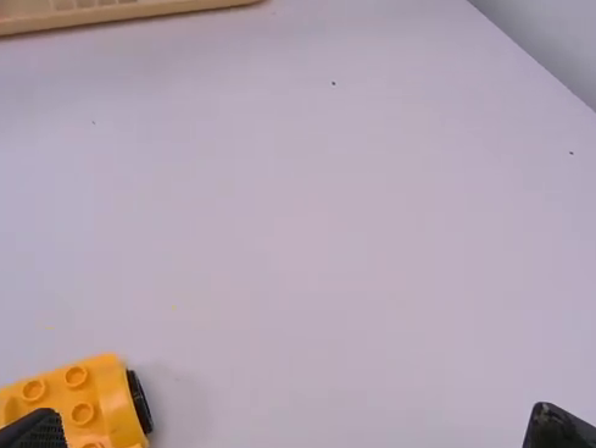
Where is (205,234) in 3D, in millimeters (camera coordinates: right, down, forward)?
(-51, 6, 263)

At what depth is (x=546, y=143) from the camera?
1.119ft

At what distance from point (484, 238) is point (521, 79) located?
0.584 feet

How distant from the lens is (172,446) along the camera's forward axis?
19.2 cm

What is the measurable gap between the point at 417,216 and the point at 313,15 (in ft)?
0.75

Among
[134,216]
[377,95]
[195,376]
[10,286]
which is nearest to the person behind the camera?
[195,376]

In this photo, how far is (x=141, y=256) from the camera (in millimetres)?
250

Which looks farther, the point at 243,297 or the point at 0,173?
the point at 0,173

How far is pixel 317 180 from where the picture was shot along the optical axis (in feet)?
0.97

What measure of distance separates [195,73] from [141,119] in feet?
0.20

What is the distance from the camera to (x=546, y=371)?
229mm

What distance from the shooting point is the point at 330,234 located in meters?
0.27

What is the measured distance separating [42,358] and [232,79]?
22.9 cm

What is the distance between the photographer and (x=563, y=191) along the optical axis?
1.022 feet

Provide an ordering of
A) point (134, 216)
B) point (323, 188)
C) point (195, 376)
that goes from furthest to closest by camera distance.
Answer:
point (323, 188)
point (134, 216)
point (195, 376)

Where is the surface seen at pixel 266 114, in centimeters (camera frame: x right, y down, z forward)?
(-2.2, -7.5, 33.3)

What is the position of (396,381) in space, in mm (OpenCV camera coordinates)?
(46, 73, 219)

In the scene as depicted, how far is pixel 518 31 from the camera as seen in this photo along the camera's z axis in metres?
0.45

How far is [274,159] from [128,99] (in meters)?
0.11

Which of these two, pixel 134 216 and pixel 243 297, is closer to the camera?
pixel 243 297

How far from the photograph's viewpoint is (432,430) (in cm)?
20.6

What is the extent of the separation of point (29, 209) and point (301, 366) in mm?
175

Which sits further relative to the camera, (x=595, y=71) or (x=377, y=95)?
(x=595, y=71)
